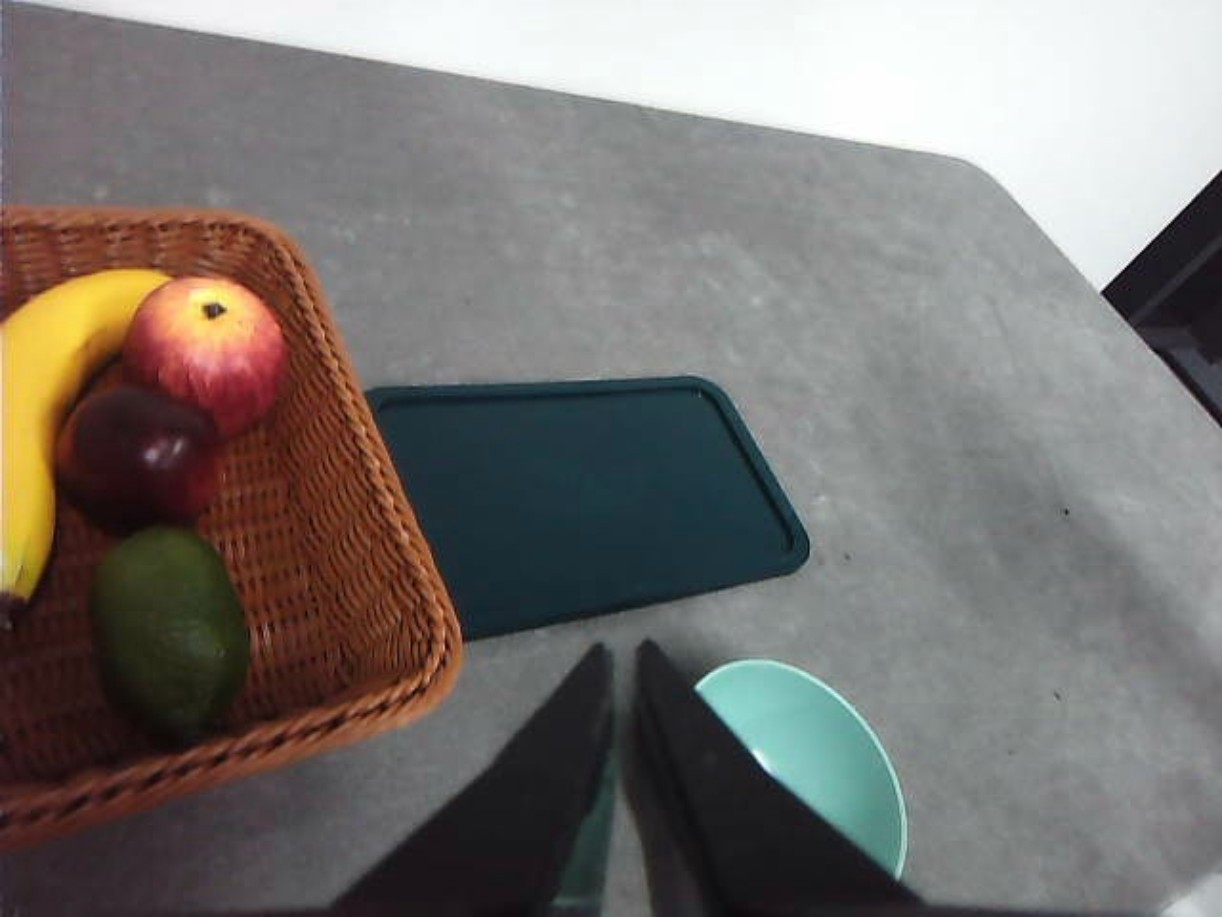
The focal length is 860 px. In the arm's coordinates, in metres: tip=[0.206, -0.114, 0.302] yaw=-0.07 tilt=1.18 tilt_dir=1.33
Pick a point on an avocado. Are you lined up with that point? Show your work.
Avocado: at (168, 627)
Where the gripper would land if it went straight down: below the picture
Offset right in the picture ≈ -0.101 m
Offset up in the picture ≈ 0.120 m
Picture right, in the arm's axes = (cos(yaw), sin(yaw)) = (cos(-0.07), sin(-0.07)) = (0.998, -0.070)
Picture up, in the arm's axes = (-sin(yaw), cos(yaw)) = (0.070, 0.998)
Move = offset right × picture right + offset up × picture up = -0.101 × (0.998, -0.070) + 0.120 × (0.070, 0.998) = (-0.092, 0.127) m
Target = tip + move = (0.206, -0.114) + (-0.092, 0.127) = (0.114, 0.013) m
Length of the move = √((-0.092)² + 0.127²) = 0.157 m
Lined up (within 0.02 m)? 0.157 ≥ 0.02, so no
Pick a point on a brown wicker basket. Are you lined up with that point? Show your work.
Brown wicker basket: at (379, 575)
Where the gripper would land if it went straight down: below the picture
Offset right in the picture ≈ -0.031 m
Offset up in the picture ≈ 0.172 m
Picture right, in the arm's axes = (cos(yaw), sin(yaw)) = (cos(-0.07), sin(-0.07)) = (0.998, -0.070)
Picture up, in the arm's axes = (-sin(yaw), cos(yaw)) = (0.070, 0.998)
Move = offset right × picture right + offset up × picture up = -0.031 × (0.998, -0.070) + 0.172 × (0.070, 0.998) = (-0.019, 0.174) m
Target = tip + move = (0.206, -0.114) + (-0.019, 0.174) = (0.187, 0.060) m
Length of the move = √((-0.019)² + 0.174²) = 0.175 m
Lined up (within 0.02 m)? 0.175 ≥ 0.02, so no
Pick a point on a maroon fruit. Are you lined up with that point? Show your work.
Maroon fruit: at (132, 457)
Where the gripper would land if it went straight down: below the picture
Offset right in the picture ≈ -0.137 m
Offset up in the picture ≈ 0.188 m
Picture right, in the arm's axes = (cos(yaw), sin(yaw)) = (cos(-0.07), sin(-0.07)) = (0.998, -0.070)
Picture up, in the arm's axes = (-sin(yaw), cos(yaw)) = (0.070, 0.998)
Move = offset right × picture right + offset up × picture up = -0.137 × (0.998, -0.070) + 0.188 × (0.070, 0.998) = (-0.124, 0.197) m
Target = tip + move = (0.206, -0.114) + (-0.124, 0.197) = (0.082, 0.083) m
Length of the move = √((-0.124)² + 0.197²) = 0.233 m
Lined up (within 0.02 m)? 0.233 ≥ 0.02, so no
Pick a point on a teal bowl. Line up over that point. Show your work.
Teal bowl: at (812, 755)
Where the gripper would land if it went straight down: below the picture
Offset right in the picture ≈ 0.201 m
Offset up in the picture ≈ 0.141 m
Picture right, in the arm's axes = (cos(yaw), sin(yaw)) = (cos(-0.07), sin(-0.07)) = (0.998, -0.070)
Picture up, in the arm's axes = (-sin(yaw), cos(yaw)) = (0.070, 0.998)
Move = offset right × picture right + offset up × picture up = 0.201 × (0.998, -0.070) + 0.141 × (0.070, 0.998) = (0.210, 0.127) m
Target = tip + move = (0.206, -0.114) + (0.210, 0.127) = (0.416, 0.013) m
Length of the move = √(0.210² + 0.127²) = 0.245 m
Lined up already (within 0.02 m)? 0.245 ≥ 0.02, so no
